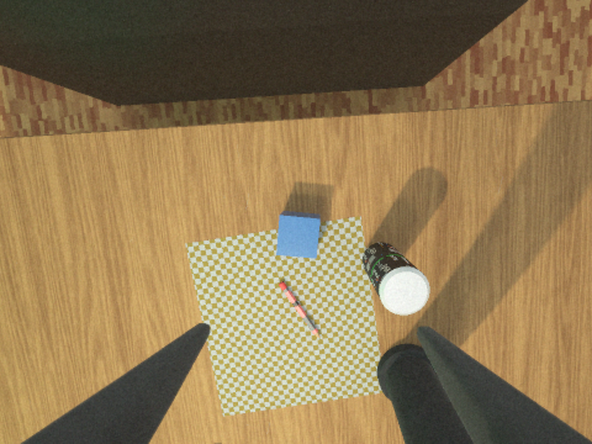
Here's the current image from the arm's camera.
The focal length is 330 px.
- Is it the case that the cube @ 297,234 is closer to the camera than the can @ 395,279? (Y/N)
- N.
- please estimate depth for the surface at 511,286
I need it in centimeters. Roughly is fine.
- 46 cm.
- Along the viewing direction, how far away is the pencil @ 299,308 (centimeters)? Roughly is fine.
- 47 cm.
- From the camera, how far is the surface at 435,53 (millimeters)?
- 892 mm.
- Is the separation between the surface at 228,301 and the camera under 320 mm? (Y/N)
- N.
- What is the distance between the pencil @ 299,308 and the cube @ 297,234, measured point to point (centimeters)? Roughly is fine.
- 12 cm.
